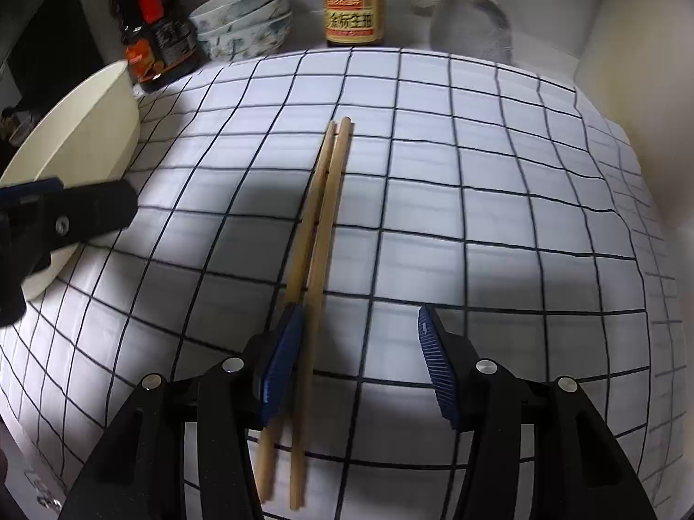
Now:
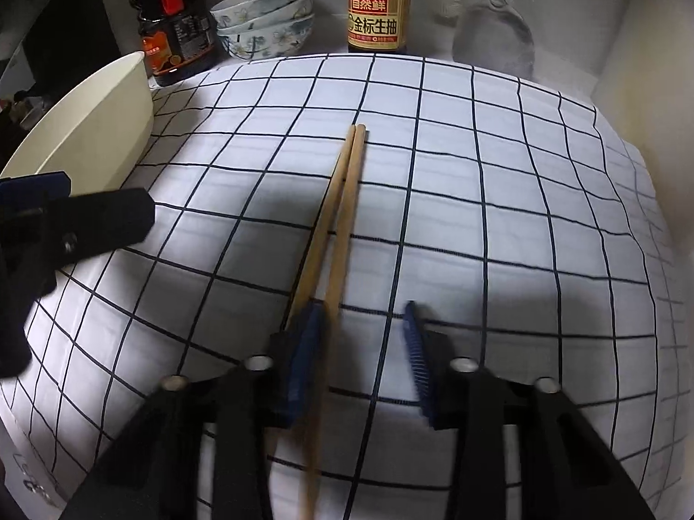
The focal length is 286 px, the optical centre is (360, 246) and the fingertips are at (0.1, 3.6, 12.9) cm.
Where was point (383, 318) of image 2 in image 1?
[365, 301]
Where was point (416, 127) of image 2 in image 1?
[394, 116]
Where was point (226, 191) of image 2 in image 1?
[212, 190]
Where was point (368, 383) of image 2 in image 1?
[353, 365]
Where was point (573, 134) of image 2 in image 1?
[553, 115]
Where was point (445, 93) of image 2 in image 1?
[423, 81]
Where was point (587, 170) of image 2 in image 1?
[569, 149]
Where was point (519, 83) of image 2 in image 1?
[496, 68]
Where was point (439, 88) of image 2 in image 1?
[416, 78]
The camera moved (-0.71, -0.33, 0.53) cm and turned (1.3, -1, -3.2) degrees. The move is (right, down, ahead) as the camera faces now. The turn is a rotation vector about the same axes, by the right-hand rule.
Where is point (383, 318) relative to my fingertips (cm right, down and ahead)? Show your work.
Same point in image 1: (365, 301)
Lens distortion: small
With the camera's turn undone = (365, 301) rotated by (-1.3, 1, 3.2) degrees = (367, 308)
Parallax in x = 367 − 383 = -16 px
Pixels from centre = 367 − 360 = 7 px
Depth = (focal length × move right − pixels from centre × move ahead) ÷ parallax = (286 × (-0.71) − 7 × 0.53) ÷ (-16) = (-203.06 − 3.71) ÷ (-16) = -206.77 ÷ (-16) = 12.9 cm
Right of the camera = (x − centre x) × depth ÷ focal length = (383 − 360) × 12.9 ÷ 286 = 1.0 cm
Down from the camera = (y − centre y) × depth ÷ focal length = (318 − 246) × 12.9 ÷ 286 = 3.2 cm
Offset = (right, down, depth) − fingertips = (1.0, 3.2, 12.9) − (0.1, 3.6, 12.9) = (0.9, -0.4, 0.0) cm
Between the fingers? yes
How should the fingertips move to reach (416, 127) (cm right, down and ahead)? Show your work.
Same point in image 1: (394, 116)
Lens distortion: too large to triangulate
Depth ≈ 20.1 cm
Right of the camera ≈ 4.3 cm
Down from the camera ≈ -9.1 cm
Offset = (right, down, depth) − fingertips = (4.3, -9.1, 20.1) − (0.1, 3.6, 12.9) = (4.2, -12.7, 7.2) cm
Between the fingers? no
